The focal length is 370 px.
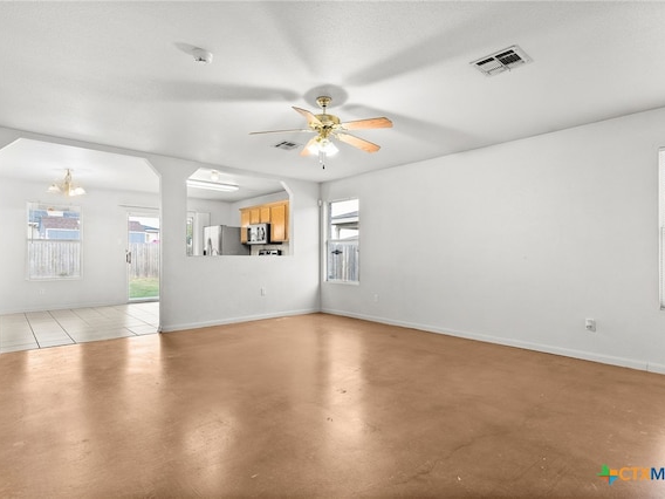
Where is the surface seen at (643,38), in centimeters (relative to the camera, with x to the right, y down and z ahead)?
(211, -143, 257)

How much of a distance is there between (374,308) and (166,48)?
16.2ft

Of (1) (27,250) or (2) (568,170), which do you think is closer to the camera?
(2) (568,170)

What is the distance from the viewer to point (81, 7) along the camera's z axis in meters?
2.19

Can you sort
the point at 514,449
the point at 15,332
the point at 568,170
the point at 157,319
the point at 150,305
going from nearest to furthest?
the point at 514,449
the point at 568,170
the point at 15,332
the point at 157,319
the point at 150,305

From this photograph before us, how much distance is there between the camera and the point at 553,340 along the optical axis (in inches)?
173

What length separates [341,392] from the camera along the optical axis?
3061 mm

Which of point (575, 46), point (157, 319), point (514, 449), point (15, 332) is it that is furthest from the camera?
point (157, 319)

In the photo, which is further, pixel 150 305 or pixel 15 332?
pixel 150 305

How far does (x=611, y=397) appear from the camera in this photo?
303cm

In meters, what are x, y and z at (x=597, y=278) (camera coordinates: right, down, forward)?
(2.87, 0.31, 4.09)

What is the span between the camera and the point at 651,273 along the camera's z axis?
3760mm

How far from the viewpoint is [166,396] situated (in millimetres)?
2943

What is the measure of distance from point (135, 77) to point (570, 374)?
4754 mm

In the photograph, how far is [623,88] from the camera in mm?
3328

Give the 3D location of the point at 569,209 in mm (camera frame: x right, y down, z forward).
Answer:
(2694, -460, 4291)

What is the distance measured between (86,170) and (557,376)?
24.9ft

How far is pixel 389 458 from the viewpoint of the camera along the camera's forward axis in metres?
2.08

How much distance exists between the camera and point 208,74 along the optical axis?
3.00 m

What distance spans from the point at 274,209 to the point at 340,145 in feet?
11.6

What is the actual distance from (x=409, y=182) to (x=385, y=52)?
336 cm

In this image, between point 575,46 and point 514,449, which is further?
point 575,46

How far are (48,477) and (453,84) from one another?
3.85m
